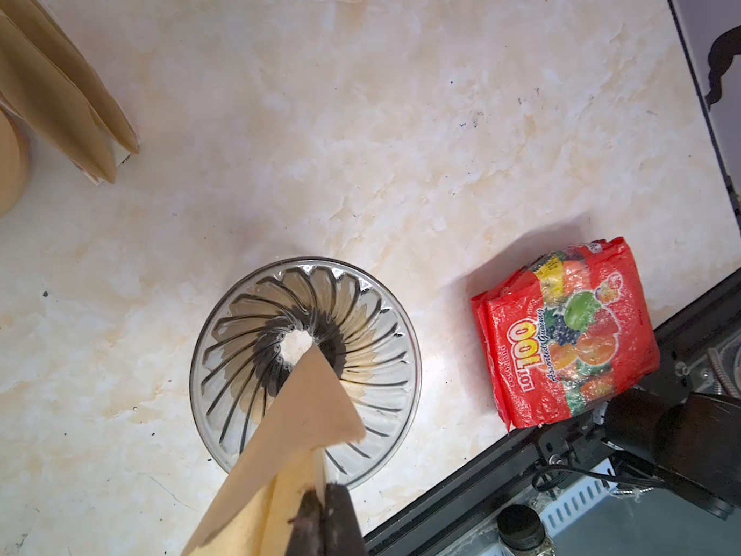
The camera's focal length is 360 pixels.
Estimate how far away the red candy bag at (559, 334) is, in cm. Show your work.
Physical size ~ 16.0 cm
Endpoints: (485, 355), (647, 311)
Size in the image = sqrt((647 - 485)**2 + (355 - 311)**2) = 168 px
Distance = focal length * physical size / size in the image = 360 * 16.0 / 168 = 34.3 cm
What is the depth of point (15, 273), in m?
0.303
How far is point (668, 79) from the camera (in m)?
0.395
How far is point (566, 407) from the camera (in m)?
0.360
